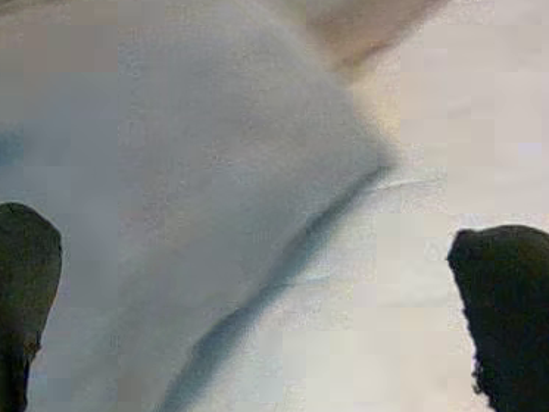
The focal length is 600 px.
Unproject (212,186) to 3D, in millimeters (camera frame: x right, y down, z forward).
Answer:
(-34, -10, 318)

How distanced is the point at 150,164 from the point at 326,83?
0.529 feet

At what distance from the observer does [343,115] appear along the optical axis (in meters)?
0.42

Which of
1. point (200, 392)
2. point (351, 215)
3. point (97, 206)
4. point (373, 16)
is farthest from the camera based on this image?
point (373, 16)

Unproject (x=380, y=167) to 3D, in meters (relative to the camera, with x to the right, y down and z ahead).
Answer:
(0.079, -0.029, 0.463)

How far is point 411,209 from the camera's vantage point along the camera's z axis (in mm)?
463

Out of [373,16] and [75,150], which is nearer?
[75,150]

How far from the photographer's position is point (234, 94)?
0.35 metres

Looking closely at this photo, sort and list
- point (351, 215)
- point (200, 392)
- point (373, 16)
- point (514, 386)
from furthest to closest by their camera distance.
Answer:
1. point (373, 16)
2. point (351, 215)
3. point (200, 392)
4. point (514, 386)

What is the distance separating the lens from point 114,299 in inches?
10.58

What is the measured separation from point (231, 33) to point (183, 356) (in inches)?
7.96

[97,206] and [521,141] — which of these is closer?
[97,206]

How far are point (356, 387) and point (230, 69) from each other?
198mm

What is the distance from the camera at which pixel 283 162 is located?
1.182 feet

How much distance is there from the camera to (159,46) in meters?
0.34

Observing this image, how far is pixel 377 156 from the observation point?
0.46 metres

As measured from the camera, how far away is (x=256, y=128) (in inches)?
13.85

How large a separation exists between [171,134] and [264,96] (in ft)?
0.25

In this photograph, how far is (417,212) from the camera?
1.510 feet

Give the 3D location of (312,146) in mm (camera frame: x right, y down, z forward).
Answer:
(24, -38, 385)

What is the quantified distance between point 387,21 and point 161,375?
55.5cm

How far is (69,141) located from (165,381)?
0.13m

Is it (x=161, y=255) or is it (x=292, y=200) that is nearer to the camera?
(x=161, y=255)
